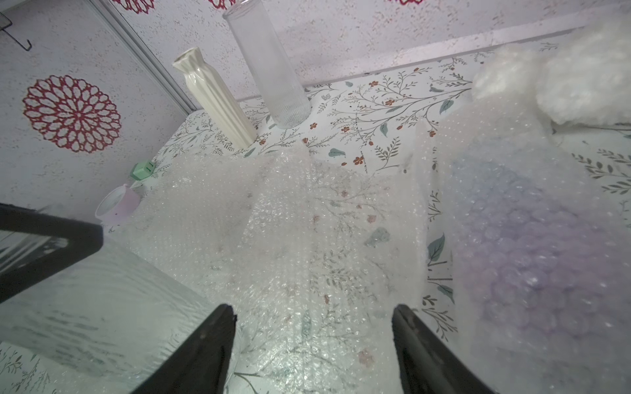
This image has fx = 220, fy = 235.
Prompt: Which side would I find the cream ribbed vase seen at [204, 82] on relative to my fingers, left or right?
Response: Left.

Prompt: What is the distance that the fingertips are from the bubble wrap sheet seen at [290, 237]? [cm]
Response: 22.0 cm.

Prompt: Guess how far the cream ribbed vase is from the lens. [cm]
Response: 38.8 cm.

Prompt: How much should the hand move up or down, in its own frame, to line up with the cream ribbed vase? [cm]
Response: 7.7 cm up.

